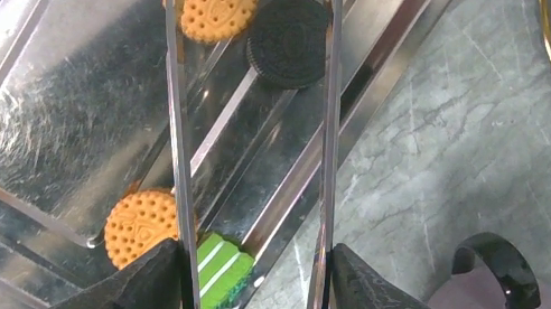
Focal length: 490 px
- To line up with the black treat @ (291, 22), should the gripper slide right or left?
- Right.
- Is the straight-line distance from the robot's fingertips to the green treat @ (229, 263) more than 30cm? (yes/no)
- No.
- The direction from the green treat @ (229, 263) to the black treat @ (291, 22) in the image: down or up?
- Up.
